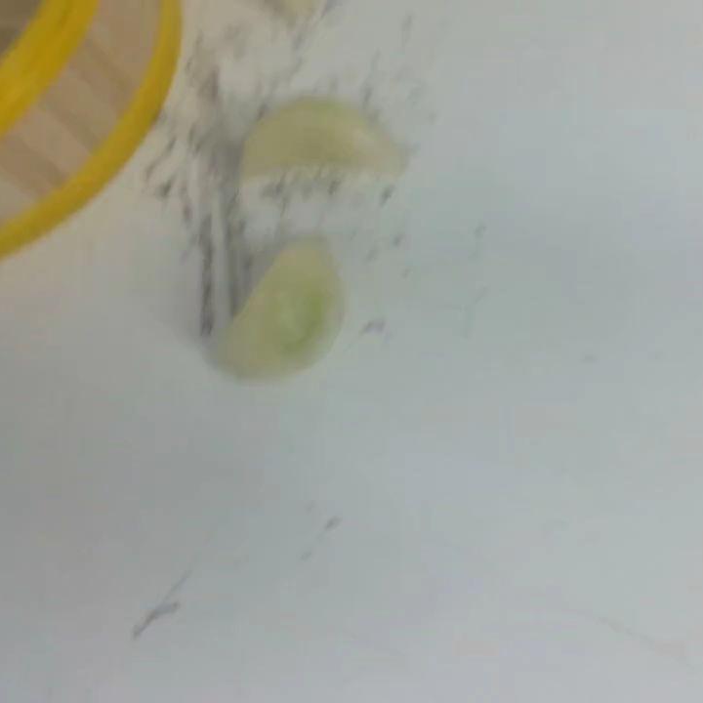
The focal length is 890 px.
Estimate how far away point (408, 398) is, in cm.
30.8
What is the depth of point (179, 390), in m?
0.32
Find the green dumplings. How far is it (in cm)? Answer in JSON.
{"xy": [282, 316], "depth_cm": 32.6}
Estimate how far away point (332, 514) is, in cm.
29.8
